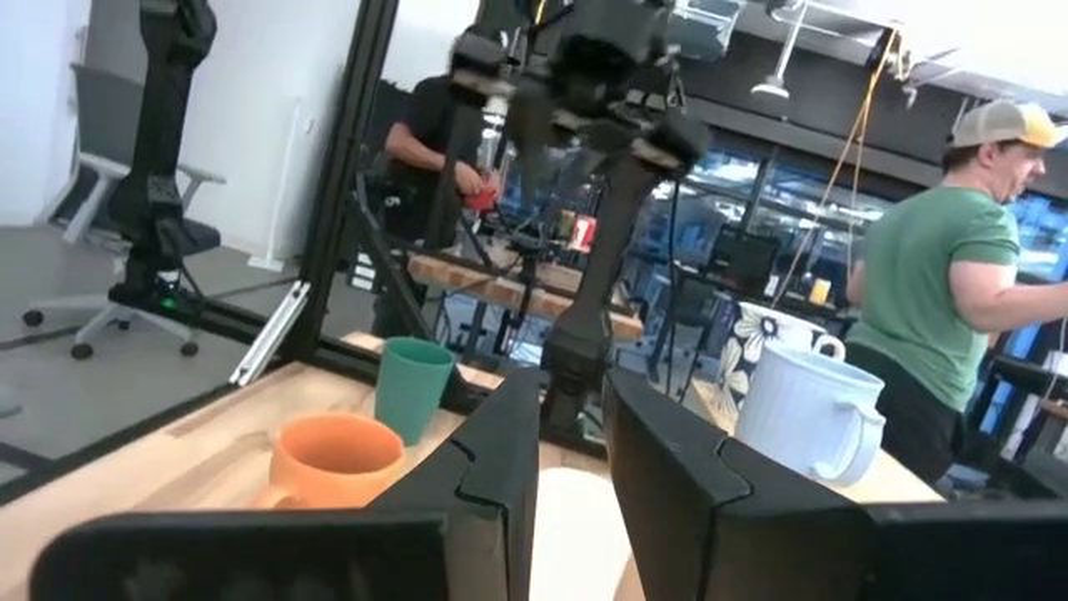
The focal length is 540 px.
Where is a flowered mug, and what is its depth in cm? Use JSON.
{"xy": [761, 324], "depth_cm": 49.6}
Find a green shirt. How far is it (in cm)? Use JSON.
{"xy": [928, 349], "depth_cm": 130.2}
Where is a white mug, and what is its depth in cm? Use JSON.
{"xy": [810, 419], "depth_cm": 37.6}
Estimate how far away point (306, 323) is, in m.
0.71
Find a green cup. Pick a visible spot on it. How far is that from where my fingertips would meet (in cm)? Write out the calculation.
Where the fingertips would meet: pixel (583, 388), depth: about 10.9 cm
Green cup: pixel (403, 389), depth: about 56.4 cm
Ahead = object depth - fingertip depth = 56.4 - 10.9 = 45.5 cm
Right of the fingertips: about -14.4 cm
Down from the fingertips: about 8.0 cm
Total distance = sqrt(ahead^2 + right^2 + down^2) = sqrt(45.5^2 + (-14.4)^2 + 8.0^2) = 48.4 cm
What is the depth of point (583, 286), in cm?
68.2
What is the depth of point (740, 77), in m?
4.24
